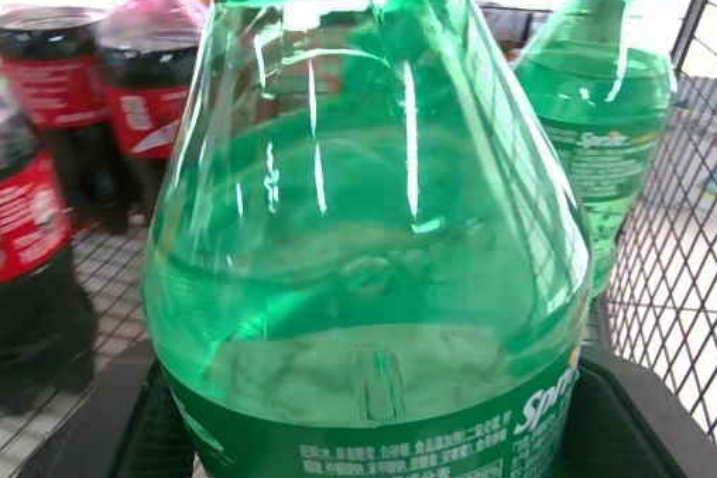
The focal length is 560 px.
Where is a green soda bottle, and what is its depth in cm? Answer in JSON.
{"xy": [431, 388], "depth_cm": 5.7}
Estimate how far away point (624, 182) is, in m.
0.210
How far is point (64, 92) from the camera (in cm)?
26.8
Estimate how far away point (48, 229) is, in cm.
19.8
